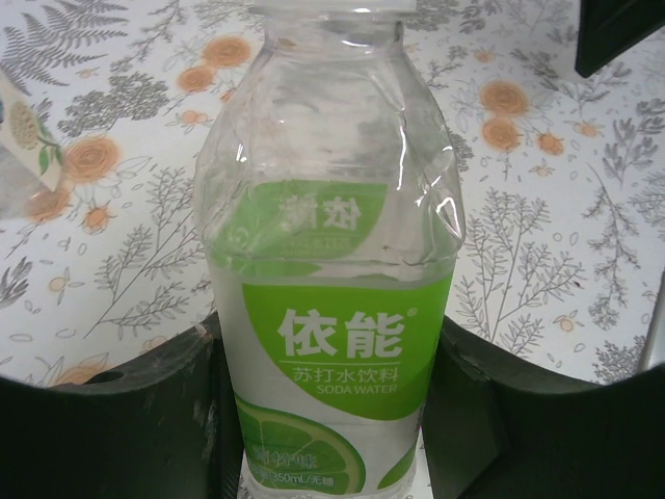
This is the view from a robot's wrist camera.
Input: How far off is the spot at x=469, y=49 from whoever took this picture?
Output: roughly 0.362 m
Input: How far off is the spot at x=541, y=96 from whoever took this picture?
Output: roughly 0.338 m
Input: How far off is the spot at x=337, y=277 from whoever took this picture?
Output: roughly 0.078 m
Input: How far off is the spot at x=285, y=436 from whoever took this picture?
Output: roughly 0.101 m
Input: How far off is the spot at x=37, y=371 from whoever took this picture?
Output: roughly 0.224 m
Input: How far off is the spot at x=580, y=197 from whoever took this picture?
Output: roughly 0.291 m
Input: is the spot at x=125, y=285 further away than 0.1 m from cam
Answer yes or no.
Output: yes
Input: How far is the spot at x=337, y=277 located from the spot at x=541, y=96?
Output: roughly 0.342 m
